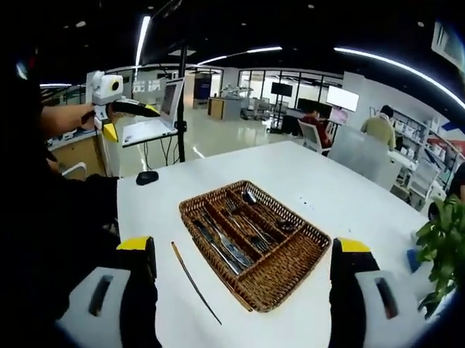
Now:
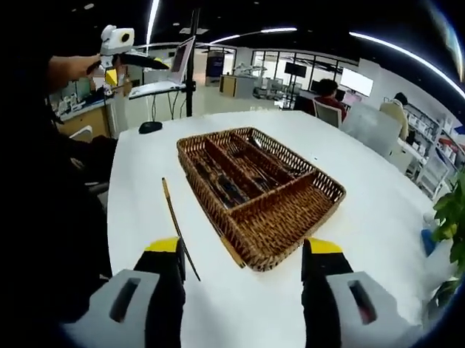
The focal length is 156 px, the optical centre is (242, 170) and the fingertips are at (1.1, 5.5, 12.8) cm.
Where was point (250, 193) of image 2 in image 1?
[250, 253]
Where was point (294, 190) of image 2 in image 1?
[286, 244]
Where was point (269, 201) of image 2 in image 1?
[266, 259]
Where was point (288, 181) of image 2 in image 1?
[281, 241]
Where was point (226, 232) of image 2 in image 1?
[235, 288]
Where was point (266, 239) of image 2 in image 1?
[266, 288]
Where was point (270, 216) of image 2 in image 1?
[268, 270]
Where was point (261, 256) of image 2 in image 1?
[264, 307]
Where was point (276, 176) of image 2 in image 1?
[271, 233]
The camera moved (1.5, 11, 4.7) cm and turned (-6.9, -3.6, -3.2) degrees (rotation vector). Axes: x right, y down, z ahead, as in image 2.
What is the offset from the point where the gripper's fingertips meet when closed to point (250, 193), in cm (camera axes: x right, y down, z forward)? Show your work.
Same point in image 1: (250, 253)
Lens distortion: too large to triangulate
Depth by eye ~ 30.0 cm
Right of the camera ~ 1.5 cm
Down from the camera ~ 4.6 cm
Offset = (right, down, depth) - fingertips = (1.5, 4.6, 30.0) - (1.1, 5.5, 12.8) = (0.4, -0.9, 17.2) cm
Would closing now pinch that exact spot? no
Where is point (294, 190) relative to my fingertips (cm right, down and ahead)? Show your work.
Same point in image 1: (286, 244)
Lens distortion: too large to triangulate
Depth by eye ~ 32.2 cm
Right of the camera ~ 11.3 cm
Down from the camera ~ 4.5 cm
Offset = (right, down, depth) - fingertips = (11.3, 4.5, 32.2) - (1.1, 5.5, 12.8) = (10.2, -1.0, 19.4) cm
Would closing now pinch that exact spot? no
